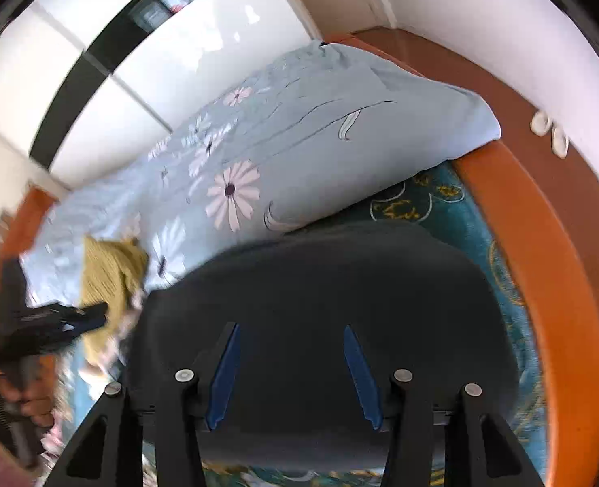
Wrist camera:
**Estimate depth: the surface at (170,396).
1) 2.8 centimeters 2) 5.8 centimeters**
2

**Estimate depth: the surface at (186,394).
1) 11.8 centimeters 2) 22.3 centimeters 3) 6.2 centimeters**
3

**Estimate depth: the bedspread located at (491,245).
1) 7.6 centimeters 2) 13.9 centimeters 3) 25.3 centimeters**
3

